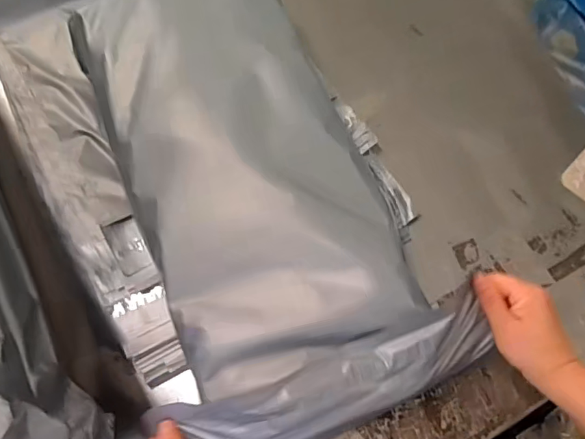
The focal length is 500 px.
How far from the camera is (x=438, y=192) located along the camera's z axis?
2.057 ft

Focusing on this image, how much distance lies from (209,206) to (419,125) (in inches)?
12.65

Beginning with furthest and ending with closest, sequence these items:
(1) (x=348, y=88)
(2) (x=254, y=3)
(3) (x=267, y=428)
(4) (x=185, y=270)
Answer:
(1) (x=348, y=88) → (2) (x=254, y=3) → (4) (x=185, y=270) → (3) (x=267, y=428)

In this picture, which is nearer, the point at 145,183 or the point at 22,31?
the point at 145,183

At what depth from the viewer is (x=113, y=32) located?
0.59 m

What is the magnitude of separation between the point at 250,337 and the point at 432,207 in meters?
0.30

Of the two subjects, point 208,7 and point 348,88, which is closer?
point 208,7

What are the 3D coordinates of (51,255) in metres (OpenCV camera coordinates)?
(-0.316, 0.047, 0.671)

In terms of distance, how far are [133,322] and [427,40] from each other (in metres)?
0.53

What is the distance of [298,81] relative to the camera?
547mm

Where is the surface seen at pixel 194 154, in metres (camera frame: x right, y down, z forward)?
(-0.099, -0.066, 0.514)

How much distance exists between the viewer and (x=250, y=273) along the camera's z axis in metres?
0.47

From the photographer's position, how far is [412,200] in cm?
62.2

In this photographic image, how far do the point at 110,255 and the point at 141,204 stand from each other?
12.5 centimetres

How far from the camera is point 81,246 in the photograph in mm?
619

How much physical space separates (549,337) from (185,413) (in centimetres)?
32.1

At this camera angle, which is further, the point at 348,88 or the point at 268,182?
the point at 348,88

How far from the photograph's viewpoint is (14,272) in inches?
21.87

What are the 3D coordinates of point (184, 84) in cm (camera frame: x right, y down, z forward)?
(-11.7, -14.6, 54.9)

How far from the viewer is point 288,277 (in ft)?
1.52

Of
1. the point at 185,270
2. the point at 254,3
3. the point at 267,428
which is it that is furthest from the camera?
the point at 254,3

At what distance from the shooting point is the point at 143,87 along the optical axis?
1.828 feet

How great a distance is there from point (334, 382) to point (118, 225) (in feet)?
1.12
